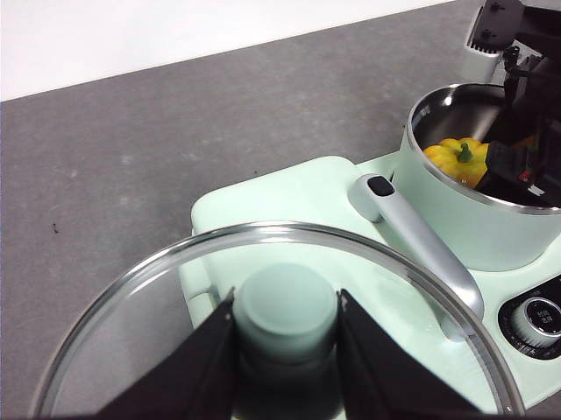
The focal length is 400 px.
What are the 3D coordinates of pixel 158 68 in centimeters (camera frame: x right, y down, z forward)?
(-20.6, -22.7, 63.8)

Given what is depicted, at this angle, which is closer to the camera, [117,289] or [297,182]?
[117,289]

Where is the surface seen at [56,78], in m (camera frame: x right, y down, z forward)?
(-0.340, -0.196, 0.591)

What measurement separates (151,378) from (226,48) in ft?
2.224

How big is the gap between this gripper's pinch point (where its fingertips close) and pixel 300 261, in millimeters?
63

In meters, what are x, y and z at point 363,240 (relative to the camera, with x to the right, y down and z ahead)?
(0.035, 0.014, 0.184)

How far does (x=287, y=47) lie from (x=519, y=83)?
1.531ft

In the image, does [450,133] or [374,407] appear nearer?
[374,407]

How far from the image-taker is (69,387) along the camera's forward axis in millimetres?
133

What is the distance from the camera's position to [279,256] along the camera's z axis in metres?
0.183

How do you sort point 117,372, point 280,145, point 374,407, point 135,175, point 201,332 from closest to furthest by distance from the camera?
point 374,407 < point 201,332 < point 117,372 < point 135,175 < point 280,145

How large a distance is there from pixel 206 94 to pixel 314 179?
30.7cm

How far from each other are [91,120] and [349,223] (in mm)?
413

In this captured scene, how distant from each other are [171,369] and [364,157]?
0.466m

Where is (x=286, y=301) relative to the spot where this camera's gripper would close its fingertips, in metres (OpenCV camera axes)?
(-0.001, -0.006, -0.019)

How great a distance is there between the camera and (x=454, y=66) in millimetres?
660

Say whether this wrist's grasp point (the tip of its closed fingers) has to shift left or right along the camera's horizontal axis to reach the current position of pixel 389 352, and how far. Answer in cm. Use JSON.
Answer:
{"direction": "right", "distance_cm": 2.1}

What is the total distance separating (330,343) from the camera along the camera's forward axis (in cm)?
10.4

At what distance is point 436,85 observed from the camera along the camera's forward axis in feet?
2.047

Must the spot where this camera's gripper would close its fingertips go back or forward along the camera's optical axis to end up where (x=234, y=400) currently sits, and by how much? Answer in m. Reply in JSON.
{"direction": "back", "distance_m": 0.021}

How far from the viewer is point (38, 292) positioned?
0.388m

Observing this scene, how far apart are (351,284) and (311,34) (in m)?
0.647

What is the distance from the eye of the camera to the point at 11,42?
0.531 metres

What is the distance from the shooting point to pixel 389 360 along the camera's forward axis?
0.265ft

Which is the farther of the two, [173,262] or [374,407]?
[173,262]

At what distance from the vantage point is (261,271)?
4.41 inches

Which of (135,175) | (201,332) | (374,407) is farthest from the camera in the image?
(135,175)
